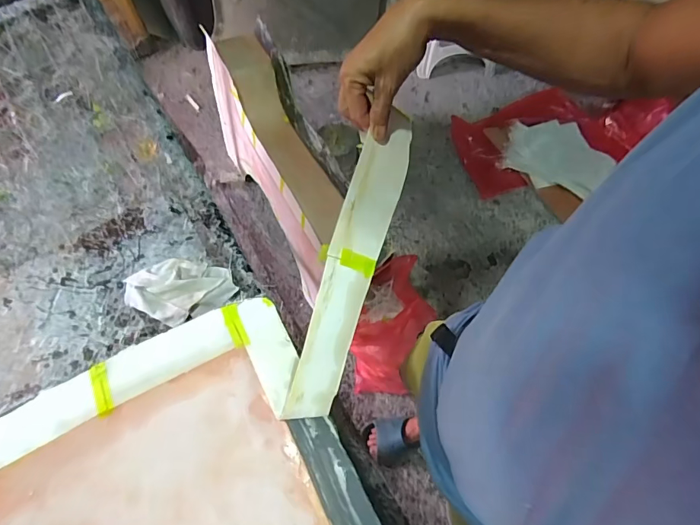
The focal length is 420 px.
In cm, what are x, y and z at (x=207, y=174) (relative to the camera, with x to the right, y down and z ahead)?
(-50.4, -31.2, 150.4)

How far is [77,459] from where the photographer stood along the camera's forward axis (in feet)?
1.468

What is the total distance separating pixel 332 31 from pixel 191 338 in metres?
1.613

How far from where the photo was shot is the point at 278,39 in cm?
171.8

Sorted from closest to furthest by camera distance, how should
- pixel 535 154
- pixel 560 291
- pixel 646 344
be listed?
pixel 646 344
pixel 560 291
pixel 535 154

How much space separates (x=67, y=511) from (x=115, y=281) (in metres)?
0.369

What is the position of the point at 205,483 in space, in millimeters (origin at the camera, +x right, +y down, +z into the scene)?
(-148, 226, 436)

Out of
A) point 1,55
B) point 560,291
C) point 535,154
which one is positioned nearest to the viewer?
point 560,291

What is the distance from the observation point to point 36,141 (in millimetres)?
805

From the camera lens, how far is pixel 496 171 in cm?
165.0

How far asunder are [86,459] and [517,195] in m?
1.568

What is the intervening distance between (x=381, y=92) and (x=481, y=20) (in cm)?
10.6

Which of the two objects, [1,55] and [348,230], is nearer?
[348,230]

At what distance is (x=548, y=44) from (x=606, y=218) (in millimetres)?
224

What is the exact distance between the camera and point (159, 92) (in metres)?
1.786

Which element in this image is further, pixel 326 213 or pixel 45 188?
pixel 326 213

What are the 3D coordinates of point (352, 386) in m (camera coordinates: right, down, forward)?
(0.009, 0.389, 1.339)

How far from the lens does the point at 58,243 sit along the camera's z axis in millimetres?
730

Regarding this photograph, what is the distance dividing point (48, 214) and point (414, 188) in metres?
1.199

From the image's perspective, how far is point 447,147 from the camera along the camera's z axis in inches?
66.08

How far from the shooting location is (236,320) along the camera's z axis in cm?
51.1

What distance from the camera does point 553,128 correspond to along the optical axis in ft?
5.452

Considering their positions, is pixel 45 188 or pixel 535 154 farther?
pixel 535 154
